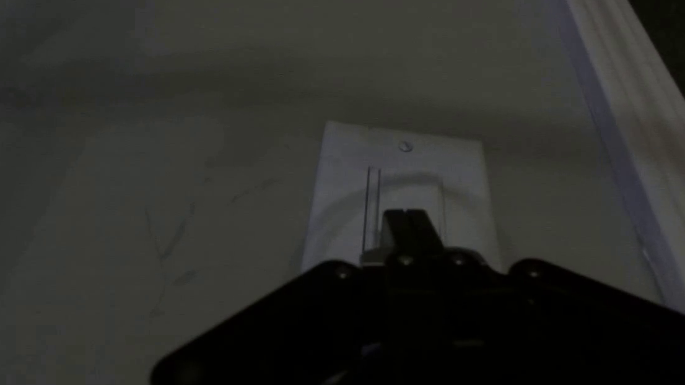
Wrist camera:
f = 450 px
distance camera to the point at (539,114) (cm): 26.1
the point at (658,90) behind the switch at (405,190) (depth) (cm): 5.8
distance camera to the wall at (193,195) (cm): 20.1
